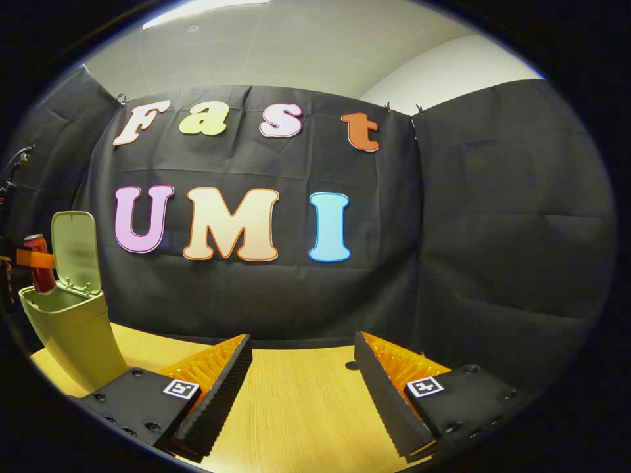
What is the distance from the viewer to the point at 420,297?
0.92 metres

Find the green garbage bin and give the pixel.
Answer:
[70,341]

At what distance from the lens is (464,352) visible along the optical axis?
63.6 cm

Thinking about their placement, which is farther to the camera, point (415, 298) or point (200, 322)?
point (415, 298)

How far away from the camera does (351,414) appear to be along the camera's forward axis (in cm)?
30.9

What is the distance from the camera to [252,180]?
814mm

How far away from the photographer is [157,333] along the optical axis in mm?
637

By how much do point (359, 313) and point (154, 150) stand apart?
4.062ft

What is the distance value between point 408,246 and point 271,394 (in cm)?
87.0

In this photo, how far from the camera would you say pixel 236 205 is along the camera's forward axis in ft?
2.59

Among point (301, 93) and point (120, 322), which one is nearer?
point (120, 322)

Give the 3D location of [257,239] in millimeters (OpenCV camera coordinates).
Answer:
(-214, 9, 794)

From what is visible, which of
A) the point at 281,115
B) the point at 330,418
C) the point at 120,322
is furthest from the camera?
the point at 281,115

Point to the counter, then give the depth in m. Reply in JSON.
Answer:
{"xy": [290, 414], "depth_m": 0.302}

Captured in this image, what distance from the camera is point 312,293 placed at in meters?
0.83

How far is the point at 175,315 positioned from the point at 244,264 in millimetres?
383

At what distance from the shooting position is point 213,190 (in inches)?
30.30

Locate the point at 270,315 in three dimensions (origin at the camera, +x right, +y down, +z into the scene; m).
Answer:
(-0.173, 0.344, 0.780)

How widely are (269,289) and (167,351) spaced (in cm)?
46.3
